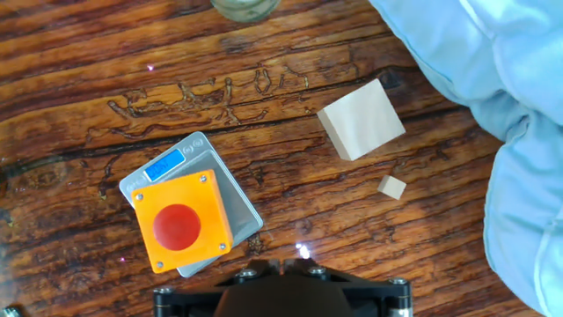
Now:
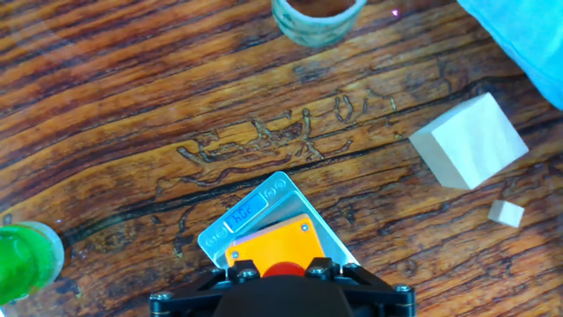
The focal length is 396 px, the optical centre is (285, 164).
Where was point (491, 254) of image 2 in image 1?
[377, 221]
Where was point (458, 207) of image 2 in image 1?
[353, 178]
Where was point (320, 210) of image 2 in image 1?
[233, 169]
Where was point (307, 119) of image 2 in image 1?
[229, 87]
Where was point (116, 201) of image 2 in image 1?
[50, 144]
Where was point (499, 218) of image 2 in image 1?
[383, 191]
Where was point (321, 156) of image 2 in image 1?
[238, 122]
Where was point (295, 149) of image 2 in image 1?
[215, 113]
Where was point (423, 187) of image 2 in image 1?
[325, 158]
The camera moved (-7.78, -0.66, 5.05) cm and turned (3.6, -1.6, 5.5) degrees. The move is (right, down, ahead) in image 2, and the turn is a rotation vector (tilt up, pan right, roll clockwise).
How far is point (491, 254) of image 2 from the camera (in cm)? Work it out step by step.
In image 1: (377, 221)
Lens distortion: small
Without the rotation = (377, 221) rotated by (-3.6, 1.6, -5.5) degrees = (396, 237)
Disparity in x = 396 - 491 = -95 px
Pixels from centre = 396 - 285 = 111 px
Depth = (focal length · move right - pixels from centre · move ahead) / disparity = (396 · (-7.78) - 111 · 5.05) / (-95) = (-3080.88 - 560.55) / (-95) = -3641.43 / (-95) = 38.3 cm
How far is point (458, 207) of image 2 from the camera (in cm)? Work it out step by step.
In image 1: (353, 178)
Lens distortion: small
Without the rotation = (353, 178) rotated by (-3.6, 1.6, -5.5) degrees = (367, 196)
Disparity in x = 367 - 458 = -91 px
Pixels from centre = 367 - 285 = 82 px
Depth = (focal length · move right - pixels from centre · move ahead) / disparity = (396 · (-7.78) - 82 · 5.05) / (-91) = (-3080.88 - 414.1) / (-91) = -3494.98 / (-91) = 38.4 cm
